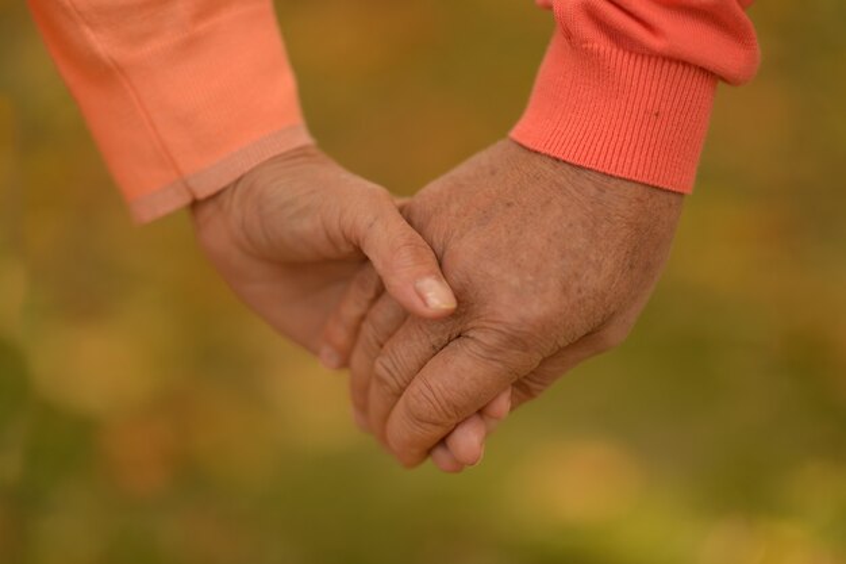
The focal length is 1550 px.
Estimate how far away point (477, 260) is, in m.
0.722
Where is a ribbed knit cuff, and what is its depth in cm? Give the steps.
Position in the image: (619, 114)
Endpoints: (533, 95), (706, 133)
Span in the image = √((706 − 533)² + (133 − 95)²) = 177 px
True span ≈ 8.2 cm
Depth = focal length × true span ÷ span in the image = 1550 × 8.2 ÷ 177 = 71.8 cm
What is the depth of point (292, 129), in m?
0.822
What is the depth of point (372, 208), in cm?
75.9
